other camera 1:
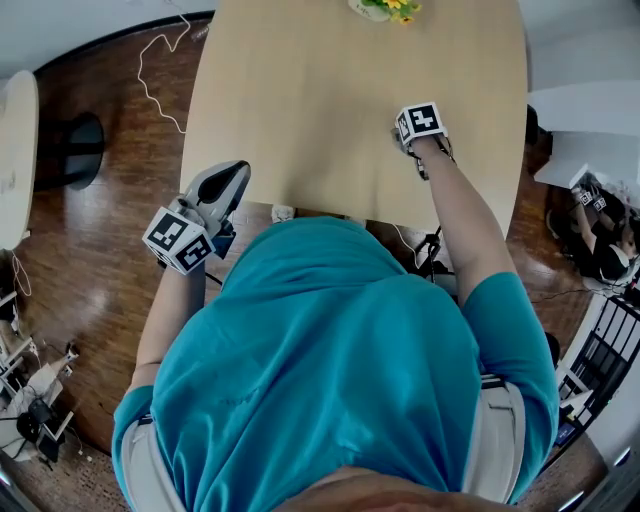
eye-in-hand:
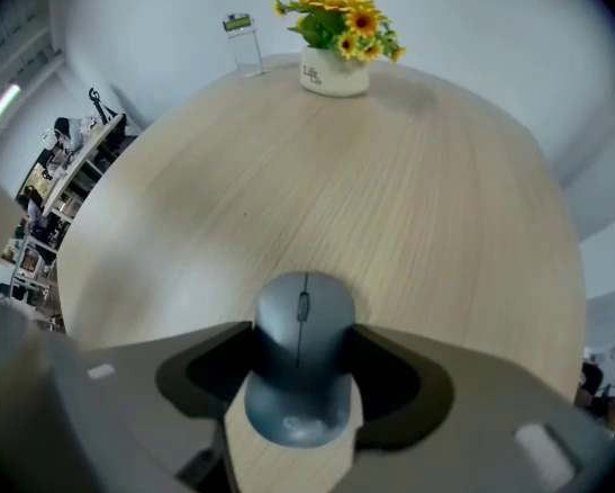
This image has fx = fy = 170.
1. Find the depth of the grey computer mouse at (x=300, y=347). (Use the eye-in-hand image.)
About 2.9 in
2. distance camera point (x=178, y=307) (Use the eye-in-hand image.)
About 4.5 in
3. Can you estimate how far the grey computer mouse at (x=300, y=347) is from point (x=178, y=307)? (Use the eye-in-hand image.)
About 4.4 in
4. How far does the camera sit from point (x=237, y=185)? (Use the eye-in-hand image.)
About 6.2 in
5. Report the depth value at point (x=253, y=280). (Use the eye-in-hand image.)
About 4.7 in
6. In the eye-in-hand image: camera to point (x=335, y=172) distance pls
About 6.1 in
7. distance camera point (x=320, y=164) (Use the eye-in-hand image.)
About 6.3 in
